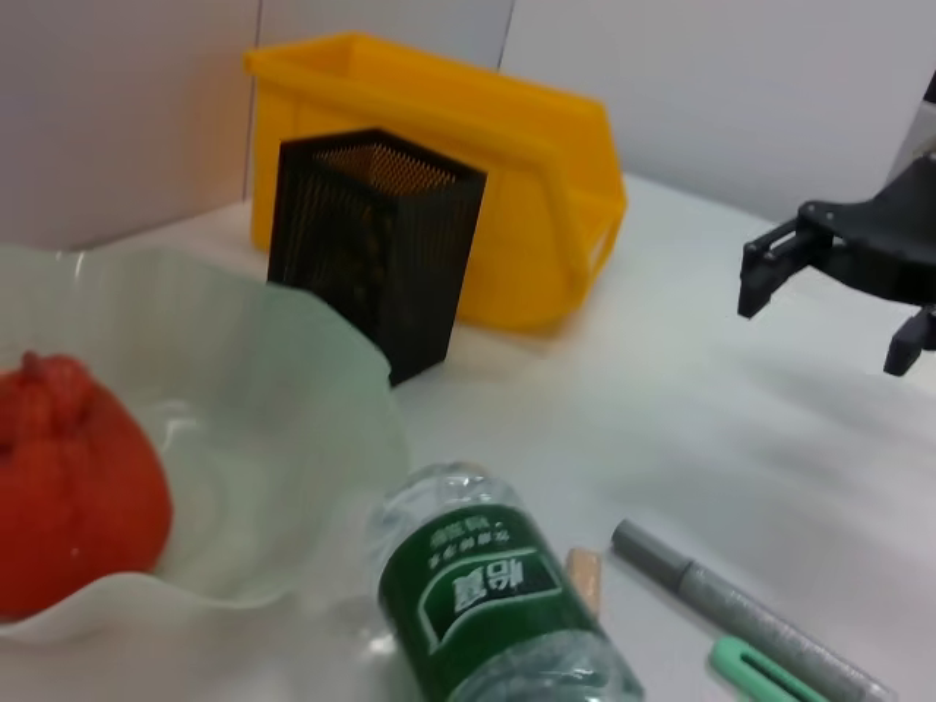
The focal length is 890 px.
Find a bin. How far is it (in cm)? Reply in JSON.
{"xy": [483, 163], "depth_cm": 48.0}
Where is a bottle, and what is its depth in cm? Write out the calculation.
Pixel: (492, 600)
Edge pixels: (408, 664), (559, 566)
Apparent span = √((559 - 408)² + (664 - 566)²) = 180 px
Physical span ≈ 5.3 cm
Depth = focal length × physical span / apparent span = 890 × 5.3 / 180 = 26.2 cm
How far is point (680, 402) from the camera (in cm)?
50.4
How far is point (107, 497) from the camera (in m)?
0.280
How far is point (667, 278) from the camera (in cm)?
67.1
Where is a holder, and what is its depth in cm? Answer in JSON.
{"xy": [378, 249], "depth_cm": 39.7}
